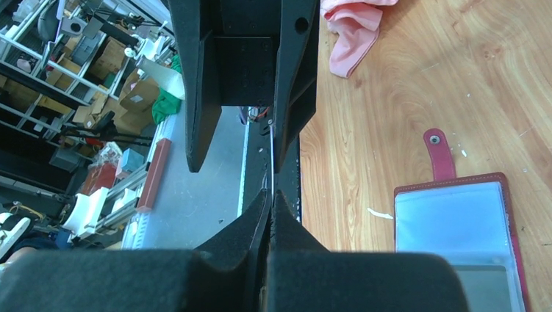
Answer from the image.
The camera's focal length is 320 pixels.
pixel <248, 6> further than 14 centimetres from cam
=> Yes
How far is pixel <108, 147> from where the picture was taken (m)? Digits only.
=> 3.735
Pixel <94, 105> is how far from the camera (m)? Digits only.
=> 3.850
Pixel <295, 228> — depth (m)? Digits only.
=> 0.094
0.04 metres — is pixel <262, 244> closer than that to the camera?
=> No
